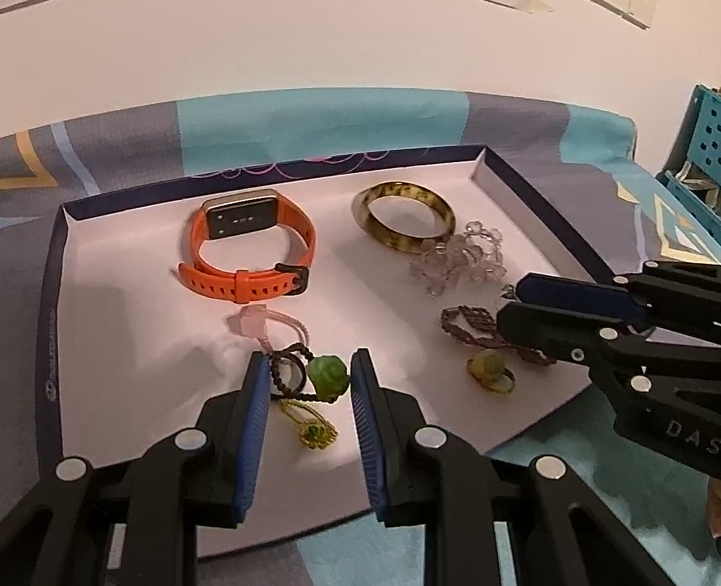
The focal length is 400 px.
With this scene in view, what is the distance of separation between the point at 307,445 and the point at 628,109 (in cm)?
64.4

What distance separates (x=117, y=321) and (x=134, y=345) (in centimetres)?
1.8

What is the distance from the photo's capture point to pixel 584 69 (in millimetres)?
384

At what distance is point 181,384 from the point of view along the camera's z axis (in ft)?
0.514

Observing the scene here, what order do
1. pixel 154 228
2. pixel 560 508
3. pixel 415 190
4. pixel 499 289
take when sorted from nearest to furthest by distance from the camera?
pixel 560 508, pixel 154 228, pixel 499 289, pixel 415 190

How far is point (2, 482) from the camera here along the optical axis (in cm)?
10.3

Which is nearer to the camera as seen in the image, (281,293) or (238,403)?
(238,403)

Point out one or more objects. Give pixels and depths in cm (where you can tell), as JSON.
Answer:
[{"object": "black ring", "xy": [289, 373]}, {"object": "shallow box lid", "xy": [110, 257], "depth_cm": 19.0}, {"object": "green bead charm", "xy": [328, 377], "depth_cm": 12.5}, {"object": "small gold-and-green trinket", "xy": [309, 429], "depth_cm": 15.4}, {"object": "orange smartwatch", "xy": [251, 247], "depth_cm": 21.5}]

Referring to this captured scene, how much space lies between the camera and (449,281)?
0.222 m

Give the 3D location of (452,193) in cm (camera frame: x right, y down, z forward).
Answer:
(6.9, -7.2, 28.7)

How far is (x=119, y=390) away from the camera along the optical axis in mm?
147

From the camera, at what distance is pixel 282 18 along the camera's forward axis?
0.232m

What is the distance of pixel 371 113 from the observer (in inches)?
11.88

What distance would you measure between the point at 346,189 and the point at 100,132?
0.578ft

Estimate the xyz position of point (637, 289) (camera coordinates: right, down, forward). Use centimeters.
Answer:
(12.4, 0.1, 14.8)

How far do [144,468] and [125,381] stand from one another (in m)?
0.103

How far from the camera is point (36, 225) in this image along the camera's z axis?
192 millimetres

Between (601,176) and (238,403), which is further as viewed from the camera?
(601,176)
